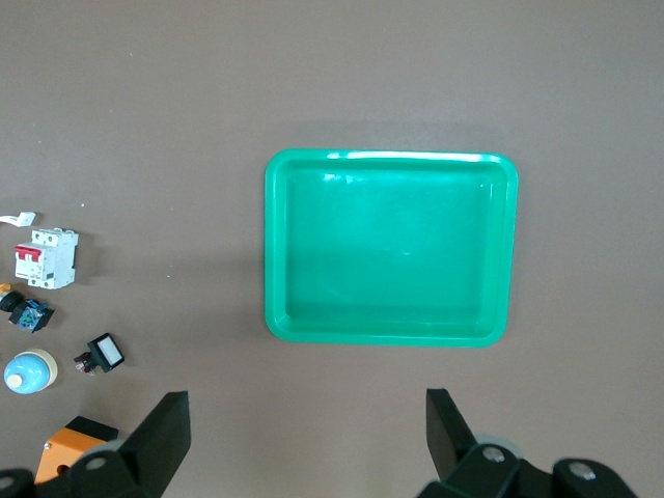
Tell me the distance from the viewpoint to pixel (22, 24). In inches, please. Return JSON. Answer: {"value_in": 21}
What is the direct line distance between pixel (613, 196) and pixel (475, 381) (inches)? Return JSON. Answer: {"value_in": 13}
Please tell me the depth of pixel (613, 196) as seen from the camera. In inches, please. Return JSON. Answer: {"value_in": 21}
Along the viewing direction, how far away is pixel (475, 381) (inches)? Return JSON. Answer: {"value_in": 23}
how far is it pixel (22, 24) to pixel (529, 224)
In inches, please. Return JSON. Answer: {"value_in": 29}
